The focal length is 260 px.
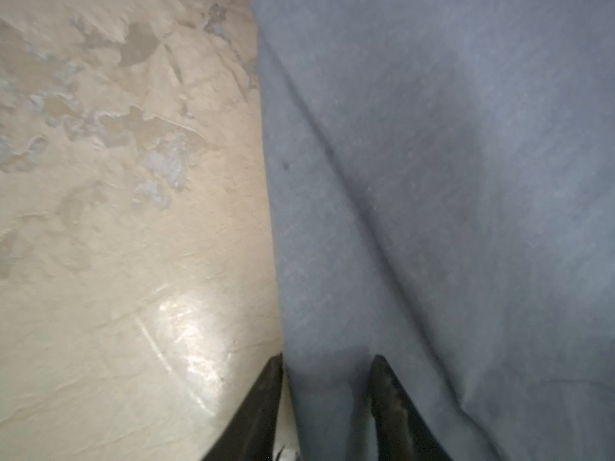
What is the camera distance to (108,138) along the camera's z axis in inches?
4.44

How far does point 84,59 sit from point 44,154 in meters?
0.04

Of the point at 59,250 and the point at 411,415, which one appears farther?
the point at 59,250

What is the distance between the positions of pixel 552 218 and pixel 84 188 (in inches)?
7.57

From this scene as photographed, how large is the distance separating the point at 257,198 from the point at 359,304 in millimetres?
60

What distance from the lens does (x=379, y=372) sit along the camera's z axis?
84 mm

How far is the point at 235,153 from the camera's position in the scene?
0.374 feet

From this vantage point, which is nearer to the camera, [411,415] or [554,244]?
[411,415]

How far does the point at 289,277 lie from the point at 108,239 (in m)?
0.07

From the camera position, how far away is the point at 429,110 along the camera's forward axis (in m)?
0.10

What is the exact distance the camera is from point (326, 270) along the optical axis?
10.7 cm

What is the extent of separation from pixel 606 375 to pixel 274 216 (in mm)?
152

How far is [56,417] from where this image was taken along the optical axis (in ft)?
0.34

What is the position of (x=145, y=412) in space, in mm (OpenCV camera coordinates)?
(-61, 64, 104)

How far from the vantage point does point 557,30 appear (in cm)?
10.7

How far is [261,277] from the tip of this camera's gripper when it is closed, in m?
0.04

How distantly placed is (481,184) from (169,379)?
14.4 cm

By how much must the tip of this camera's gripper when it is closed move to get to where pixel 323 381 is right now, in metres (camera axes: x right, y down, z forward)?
(0.001, 0.007, 0.010)

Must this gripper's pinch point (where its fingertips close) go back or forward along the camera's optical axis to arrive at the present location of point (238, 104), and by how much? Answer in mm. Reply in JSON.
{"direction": "forward", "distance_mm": 21}

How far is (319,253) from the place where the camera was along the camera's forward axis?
10.8 centimetres

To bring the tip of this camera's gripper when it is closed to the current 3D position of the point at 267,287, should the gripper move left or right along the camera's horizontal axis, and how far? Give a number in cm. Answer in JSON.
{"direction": "left", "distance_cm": 2.2}

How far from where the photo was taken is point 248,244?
0.11 m

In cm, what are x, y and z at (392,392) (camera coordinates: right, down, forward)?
(2.5, 4.4, 7.4)

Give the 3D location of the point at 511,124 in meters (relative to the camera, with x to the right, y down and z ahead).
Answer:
(0.088, -0.043, 0.104)
